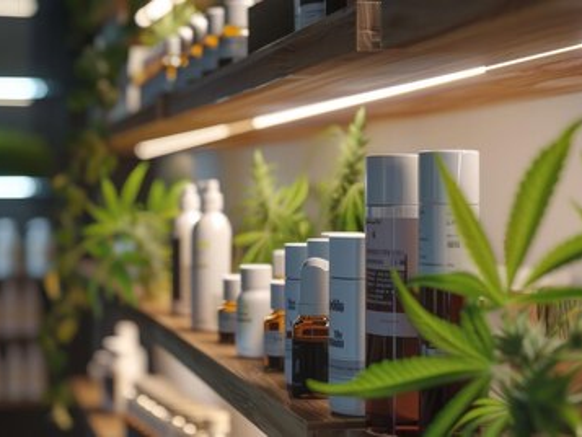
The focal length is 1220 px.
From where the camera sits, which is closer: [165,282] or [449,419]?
[449,419]

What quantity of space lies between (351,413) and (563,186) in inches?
15.1

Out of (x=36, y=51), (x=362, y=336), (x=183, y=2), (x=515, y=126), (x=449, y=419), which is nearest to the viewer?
(x=449, y=419)

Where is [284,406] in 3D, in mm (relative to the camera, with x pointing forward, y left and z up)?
(1387, 7, -215)

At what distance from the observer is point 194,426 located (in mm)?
2396

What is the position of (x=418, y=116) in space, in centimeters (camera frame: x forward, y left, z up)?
(194, -20, 16)

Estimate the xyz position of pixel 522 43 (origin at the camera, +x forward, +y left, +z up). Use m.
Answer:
(1.04, -0.20, 0.15)

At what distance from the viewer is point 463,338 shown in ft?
2.70

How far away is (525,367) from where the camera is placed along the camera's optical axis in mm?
781

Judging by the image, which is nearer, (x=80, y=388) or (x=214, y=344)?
(x=214, y=344)

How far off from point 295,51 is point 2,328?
15.3ft

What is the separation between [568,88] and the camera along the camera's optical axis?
1.44 m

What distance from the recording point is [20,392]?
5.74 m

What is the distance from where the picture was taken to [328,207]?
1.92 m

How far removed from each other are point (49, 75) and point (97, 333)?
1.33m

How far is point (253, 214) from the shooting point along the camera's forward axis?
238 centimetres

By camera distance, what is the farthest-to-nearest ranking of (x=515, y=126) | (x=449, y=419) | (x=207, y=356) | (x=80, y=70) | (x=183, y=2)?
(x=80, y=70)
(x=183, y=2)
(x=207, y=356)
(x=515, y=126)
(x=449, y=419)

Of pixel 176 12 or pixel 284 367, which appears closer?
pixel 284 367

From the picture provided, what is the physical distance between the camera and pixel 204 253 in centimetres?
239

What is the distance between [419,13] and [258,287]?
92 centimetres

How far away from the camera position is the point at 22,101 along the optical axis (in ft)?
19.9

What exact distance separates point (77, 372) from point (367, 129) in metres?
3.96

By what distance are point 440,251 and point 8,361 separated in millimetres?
4983
